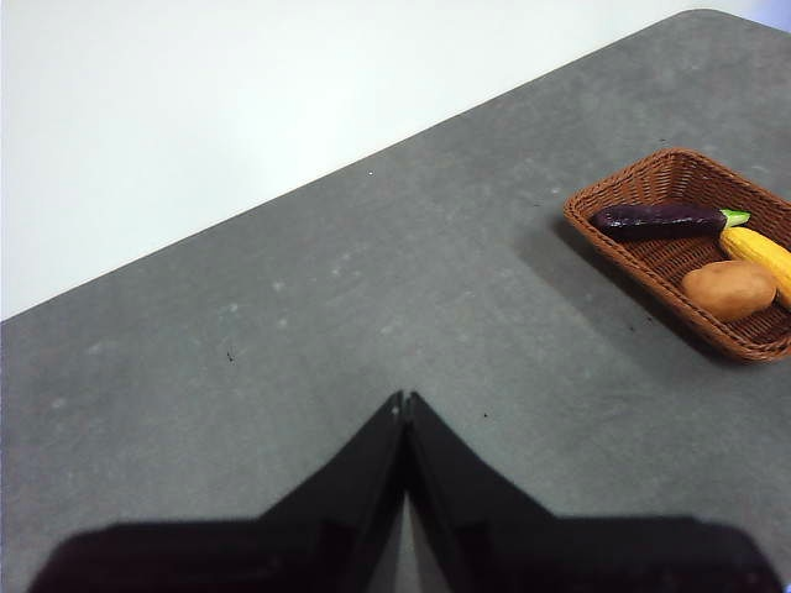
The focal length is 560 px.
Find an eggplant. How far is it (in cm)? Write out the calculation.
Position in the image: (660, 221)
Opposite edges: (669, 204), (671, 238)
Span in pixels = √((671 − 669)² + (238 − 204)²) = 34 px
Physical span ≈ 4.1 cm
Depth = focal length × physical span ÷ span in pixels = 560 × 4.1 ÷ 34 = 67.5 cm
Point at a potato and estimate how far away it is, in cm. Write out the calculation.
Position in the image: (734, 289)
Opposite edges: (720, 262), (742, 318)
Span in pixels = √((742 − 720)² + (318 − 262)²) = 60 px
Physical span ≈ 6.0 cm
Depth = focal length × physical span ÷ span in pixels = 560 × 6.0 ÷ 60 = 56.0 cm
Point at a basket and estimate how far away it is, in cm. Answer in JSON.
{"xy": [676, 173], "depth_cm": 73.0}
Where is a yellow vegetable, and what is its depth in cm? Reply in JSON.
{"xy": [743, 243], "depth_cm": 62.6}
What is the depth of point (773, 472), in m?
0.492
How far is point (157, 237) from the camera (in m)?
0.855
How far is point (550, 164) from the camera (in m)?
0.832
